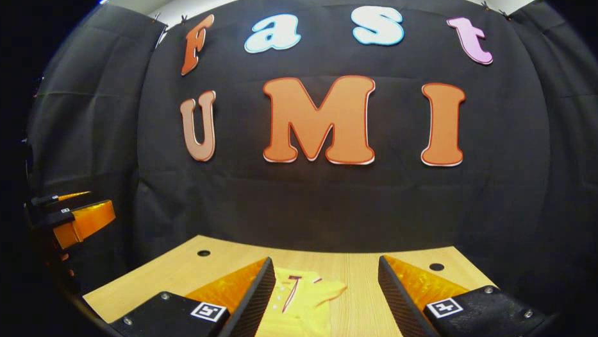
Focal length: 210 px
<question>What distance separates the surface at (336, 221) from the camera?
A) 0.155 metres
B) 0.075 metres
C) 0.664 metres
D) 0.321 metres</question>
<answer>C</answer>
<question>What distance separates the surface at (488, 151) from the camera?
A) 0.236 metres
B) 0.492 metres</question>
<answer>B</answer>
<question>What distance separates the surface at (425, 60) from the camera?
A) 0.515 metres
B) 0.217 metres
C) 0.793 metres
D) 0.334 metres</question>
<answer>A</answer>
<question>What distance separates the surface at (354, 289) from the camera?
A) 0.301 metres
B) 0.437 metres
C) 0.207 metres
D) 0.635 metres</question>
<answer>B</answer>
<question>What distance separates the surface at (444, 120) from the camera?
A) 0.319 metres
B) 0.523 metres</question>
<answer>B</answer>
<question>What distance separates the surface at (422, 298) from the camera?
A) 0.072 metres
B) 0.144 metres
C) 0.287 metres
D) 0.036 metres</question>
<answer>A</answer>
